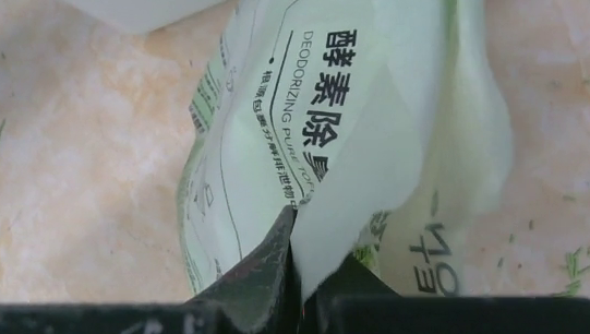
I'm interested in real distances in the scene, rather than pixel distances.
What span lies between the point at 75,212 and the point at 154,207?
0.228 feet

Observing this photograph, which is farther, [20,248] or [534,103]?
[20,248]

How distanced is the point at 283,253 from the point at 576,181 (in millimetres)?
251

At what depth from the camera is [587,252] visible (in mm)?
276

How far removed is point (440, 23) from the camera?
123 mm

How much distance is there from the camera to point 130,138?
376 mm

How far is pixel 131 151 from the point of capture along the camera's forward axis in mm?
374

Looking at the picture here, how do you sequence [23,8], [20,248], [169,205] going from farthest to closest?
1. [23,8]
2. [20,248]
3. [169,205]

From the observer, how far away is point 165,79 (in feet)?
1.23

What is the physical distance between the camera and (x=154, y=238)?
0.36m

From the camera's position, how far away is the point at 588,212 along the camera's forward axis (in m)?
0.28

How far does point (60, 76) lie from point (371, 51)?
0.35 metres

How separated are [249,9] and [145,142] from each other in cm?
19.1

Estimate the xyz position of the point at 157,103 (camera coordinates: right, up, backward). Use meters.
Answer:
(-0.108, 0.050, -0.374)

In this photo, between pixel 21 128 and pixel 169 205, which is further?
pixel 21 128

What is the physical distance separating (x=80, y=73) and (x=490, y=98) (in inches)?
14.33

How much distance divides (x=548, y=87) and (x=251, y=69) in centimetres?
22.2

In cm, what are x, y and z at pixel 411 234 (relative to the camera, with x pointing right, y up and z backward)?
(3.6, -2.0, -14.3)

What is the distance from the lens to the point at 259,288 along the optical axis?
0.283ft

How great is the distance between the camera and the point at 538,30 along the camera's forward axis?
30.3 cm

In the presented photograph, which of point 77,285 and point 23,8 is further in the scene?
point 23,8

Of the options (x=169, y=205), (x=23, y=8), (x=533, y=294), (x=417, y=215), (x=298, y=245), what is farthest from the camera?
(x=23, y=8)

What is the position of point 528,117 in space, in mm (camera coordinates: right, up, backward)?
(151, 32, -297)
